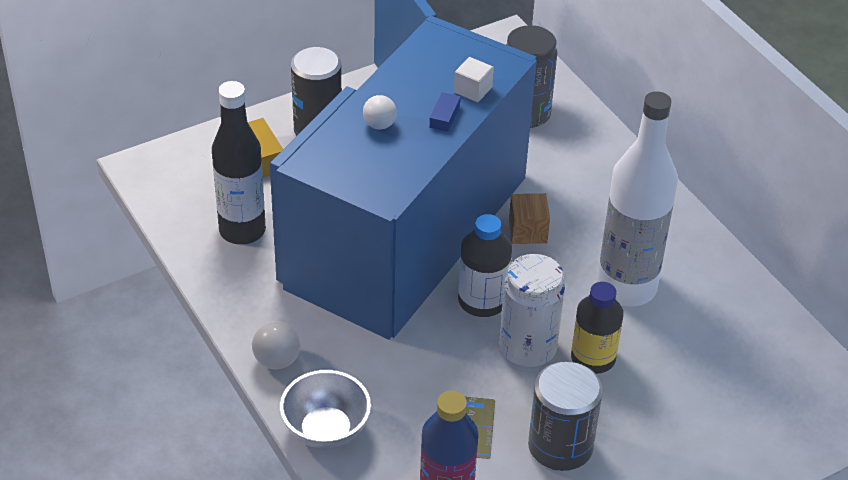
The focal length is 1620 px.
What is the distance between the camera and the bottle at 484,268?
A. 3.4 meters B. 0.6 meters C. 1.9 meters D. 1.1 meters
C
Let me check the distance from the jar at 531,310 to the surface at 74,182.
A. 1.1 meters B. 0.5 meters
A
Distance of the can at 564,416 from the lens?
A. 3.0 meters B. 1.7 meters
B
What's the distance to the jar at 531,310 from the camera position?
A. 1.1 meters B. 1.8 meters
B
I'd like to know which is nearer the camera: the surface at 556,379 or the surface at 74,182.
A. the surface at 556,379 B. the surface at 74,182
A
What's the camera's distance to the block at 473,79?
A. 1.9 meters B. 1.0 meters C. 0.5 meters D. 3.7 meters
A
